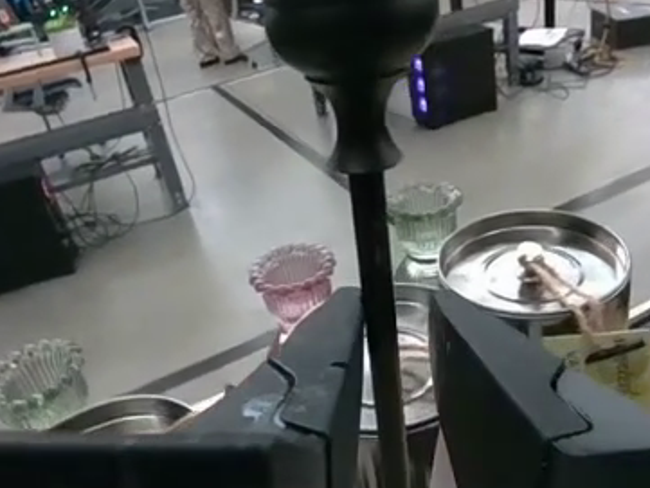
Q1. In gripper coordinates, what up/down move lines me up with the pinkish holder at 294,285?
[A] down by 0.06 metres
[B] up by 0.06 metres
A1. [A]

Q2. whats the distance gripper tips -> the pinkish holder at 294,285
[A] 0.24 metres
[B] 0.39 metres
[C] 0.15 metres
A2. [C]

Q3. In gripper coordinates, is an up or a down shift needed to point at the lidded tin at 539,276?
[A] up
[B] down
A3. [B]

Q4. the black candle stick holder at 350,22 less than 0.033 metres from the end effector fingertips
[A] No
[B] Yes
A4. [A]

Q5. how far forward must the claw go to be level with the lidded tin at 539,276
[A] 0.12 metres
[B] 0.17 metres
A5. [A]

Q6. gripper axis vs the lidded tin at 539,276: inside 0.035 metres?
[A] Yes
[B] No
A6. [B]

